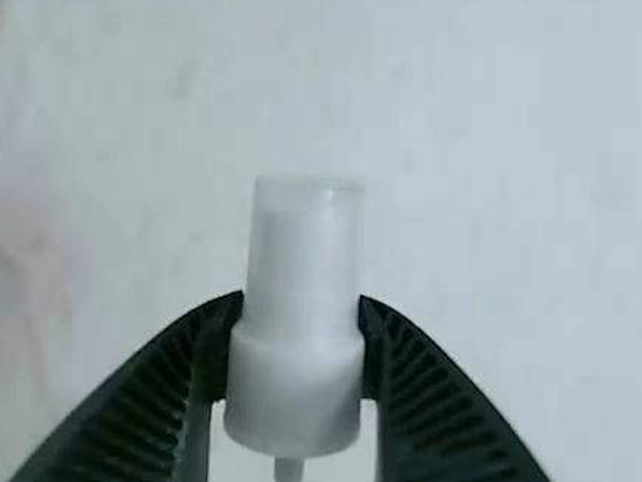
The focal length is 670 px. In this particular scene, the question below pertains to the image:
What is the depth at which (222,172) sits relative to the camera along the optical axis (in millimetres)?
277

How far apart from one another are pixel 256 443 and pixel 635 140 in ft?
1.02

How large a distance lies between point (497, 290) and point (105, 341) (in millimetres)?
168

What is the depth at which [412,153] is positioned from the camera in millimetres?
311

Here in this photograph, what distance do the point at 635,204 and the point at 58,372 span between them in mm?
281

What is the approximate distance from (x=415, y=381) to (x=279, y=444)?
0.03 meters

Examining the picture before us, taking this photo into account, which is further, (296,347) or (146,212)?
(146,212)

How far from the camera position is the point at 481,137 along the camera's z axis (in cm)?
32.7

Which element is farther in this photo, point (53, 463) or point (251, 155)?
point (251, 155)

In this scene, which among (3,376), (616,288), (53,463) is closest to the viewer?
(53,463)

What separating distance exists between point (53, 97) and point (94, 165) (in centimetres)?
3.3

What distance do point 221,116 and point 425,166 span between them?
0.10m

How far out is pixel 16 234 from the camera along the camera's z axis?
246mm

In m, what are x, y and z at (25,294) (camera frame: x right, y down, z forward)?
(-0.107, 0.019, 0.240)

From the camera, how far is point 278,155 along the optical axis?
0.946 ft

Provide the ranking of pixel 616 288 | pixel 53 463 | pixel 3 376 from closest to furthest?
pixel 53 463
pixel 3 376
pixel 616 288

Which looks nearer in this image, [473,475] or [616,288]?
[473,475]

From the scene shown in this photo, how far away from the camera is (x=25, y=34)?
0.27 metres

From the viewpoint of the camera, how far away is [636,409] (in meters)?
0.30

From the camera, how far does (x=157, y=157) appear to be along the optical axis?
270 mm

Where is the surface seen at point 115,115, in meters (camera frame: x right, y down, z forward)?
(-0.084, -0.051, 0.270)

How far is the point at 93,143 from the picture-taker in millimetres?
264

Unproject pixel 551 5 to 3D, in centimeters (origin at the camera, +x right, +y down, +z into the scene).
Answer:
(12.8, -13.1, 37.5)
